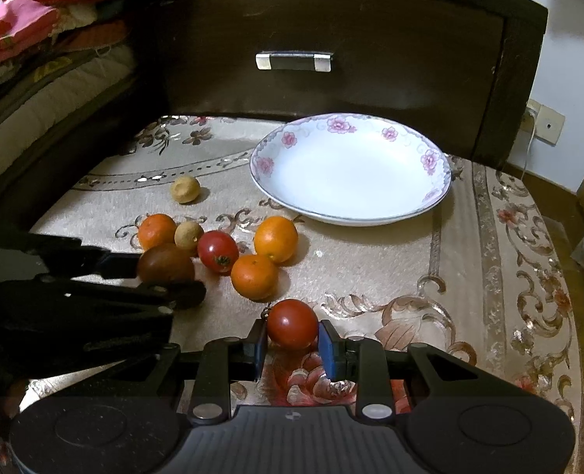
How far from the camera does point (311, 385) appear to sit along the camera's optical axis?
145 mm

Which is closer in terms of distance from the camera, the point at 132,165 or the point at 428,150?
the point at 428,150

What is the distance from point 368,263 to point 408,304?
0.04 m

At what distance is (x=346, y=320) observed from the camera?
17.3 centimetres

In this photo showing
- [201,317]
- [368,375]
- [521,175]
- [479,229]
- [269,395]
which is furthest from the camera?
[521,175]

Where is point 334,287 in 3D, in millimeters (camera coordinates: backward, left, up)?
(-191, -29, -34)

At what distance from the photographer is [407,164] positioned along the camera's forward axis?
0.27m

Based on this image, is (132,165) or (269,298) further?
(132,165)

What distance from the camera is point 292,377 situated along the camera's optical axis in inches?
5.88

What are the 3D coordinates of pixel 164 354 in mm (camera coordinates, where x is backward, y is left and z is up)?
(-79, 40, -37)

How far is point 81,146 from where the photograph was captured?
1.035 feet

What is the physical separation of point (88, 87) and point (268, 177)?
32.5 centimetres

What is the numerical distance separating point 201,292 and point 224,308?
2.0cm

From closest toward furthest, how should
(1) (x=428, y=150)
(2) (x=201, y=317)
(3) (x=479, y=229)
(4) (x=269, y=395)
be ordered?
(4) (x=269, y=395)
(2) (x=201, y=317)
(3) (x=479, y=229)
(1) (x=428, y=150)

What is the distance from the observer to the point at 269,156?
271mm

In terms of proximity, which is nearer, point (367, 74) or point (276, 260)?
point (276, 260)

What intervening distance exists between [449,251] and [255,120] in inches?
11.32

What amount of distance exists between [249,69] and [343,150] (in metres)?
0.16

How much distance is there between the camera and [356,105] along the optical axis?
12.23 inches

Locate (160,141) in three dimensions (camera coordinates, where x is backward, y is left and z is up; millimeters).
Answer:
(-364, 185, 138)

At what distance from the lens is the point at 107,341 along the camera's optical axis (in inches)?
3.38

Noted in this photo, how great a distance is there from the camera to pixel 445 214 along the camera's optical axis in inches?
9.18

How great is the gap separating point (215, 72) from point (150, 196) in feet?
0.64
